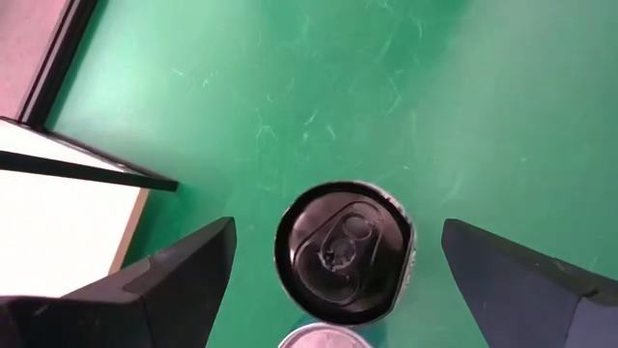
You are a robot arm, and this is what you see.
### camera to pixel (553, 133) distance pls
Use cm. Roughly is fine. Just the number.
24

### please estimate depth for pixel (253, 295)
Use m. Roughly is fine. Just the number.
0.28

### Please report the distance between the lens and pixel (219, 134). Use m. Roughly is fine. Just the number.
0.31

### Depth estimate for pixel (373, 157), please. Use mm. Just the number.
275

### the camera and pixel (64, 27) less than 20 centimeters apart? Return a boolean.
False

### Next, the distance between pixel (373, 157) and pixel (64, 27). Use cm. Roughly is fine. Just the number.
39

